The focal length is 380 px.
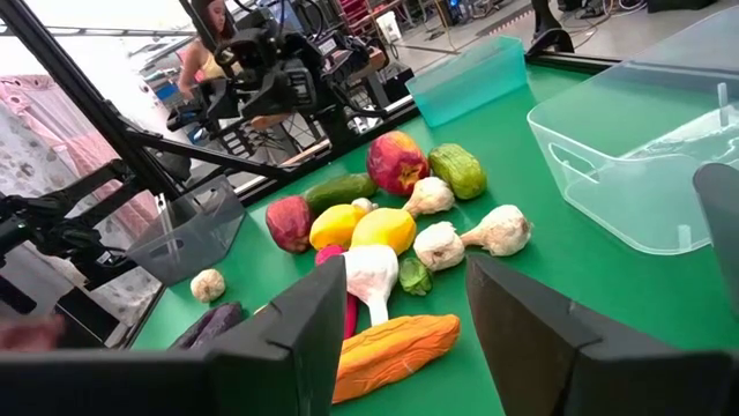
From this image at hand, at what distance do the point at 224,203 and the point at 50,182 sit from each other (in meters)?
2.308

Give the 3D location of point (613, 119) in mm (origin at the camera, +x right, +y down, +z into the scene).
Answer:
(217, -78, 329)

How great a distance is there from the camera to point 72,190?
75.8cm

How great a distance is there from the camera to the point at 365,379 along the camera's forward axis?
265 millimetres

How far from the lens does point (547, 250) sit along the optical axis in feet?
0.981

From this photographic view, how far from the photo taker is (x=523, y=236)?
30.4cm

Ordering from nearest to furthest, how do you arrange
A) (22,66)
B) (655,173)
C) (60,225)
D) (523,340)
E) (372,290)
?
(523,340) < (655,173) < (372,290) < (60,225) < (22,66)

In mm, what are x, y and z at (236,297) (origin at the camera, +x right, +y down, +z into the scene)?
(-172, 117, 492)

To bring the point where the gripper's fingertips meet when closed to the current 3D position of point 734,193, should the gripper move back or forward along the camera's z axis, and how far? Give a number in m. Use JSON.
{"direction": "forward", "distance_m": 0.056}

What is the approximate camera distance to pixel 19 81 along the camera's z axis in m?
2.221

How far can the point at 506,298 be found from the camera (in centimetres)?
7.9

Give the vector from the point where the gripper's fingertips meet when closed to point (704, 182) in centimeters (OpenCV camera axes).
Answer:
(14.7, -3.1, 6.5)

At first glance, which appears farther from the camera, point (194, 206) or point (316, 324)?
point (194, 206)

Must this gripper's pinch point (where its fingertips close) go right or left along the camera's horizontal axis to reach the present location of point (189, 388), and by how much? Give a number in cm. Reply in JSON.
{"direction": "left", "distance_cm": 2.9}

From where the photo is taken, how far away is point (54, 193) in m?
0.739

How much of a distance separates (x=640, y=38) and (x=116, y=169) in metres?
3.640

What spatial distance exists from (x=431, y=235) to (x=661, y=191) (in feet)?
0.550

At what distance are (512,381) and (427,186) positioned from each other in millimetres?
338

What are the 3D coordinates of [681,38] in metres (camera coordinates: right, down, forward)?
(0.264, -0.142, 0.313)

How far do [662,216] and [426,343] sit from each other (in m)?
0.166

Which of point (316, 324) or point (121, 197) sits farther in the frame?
point (121, 197)

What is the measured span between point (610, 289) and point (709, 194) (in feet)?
0.330

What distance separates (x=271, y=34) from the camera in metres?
0.551

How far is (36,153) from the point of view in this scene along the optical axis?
87.57 inches

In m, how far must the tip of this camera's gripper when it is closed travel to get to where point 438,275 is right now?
0.236

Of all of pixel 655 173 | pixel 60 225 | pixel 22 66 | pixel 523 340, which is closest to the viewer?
pixel 523 340
